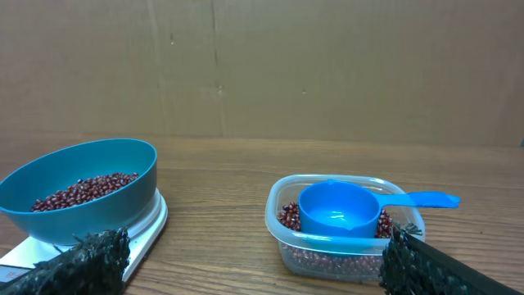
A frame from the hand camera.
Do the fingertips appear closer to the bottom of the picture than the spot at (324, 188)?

yes

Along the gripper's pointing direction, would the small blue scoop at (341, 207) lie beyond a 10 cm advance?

yes

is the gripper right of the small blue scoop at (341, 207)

no

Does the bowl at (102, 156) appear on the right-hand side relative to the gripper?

no

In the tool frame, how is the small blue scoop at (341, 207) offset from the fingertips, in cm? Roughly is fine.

right 10 cm, down 13 cm, forward 19 cm

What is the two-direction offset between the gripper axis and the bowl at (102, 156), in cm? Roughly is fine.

left 24 cm, down 11 cm

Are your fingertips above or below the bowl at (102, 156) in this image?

below

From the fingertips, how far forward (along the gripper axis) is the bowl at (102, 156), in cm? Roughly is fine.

approx. 28 cm

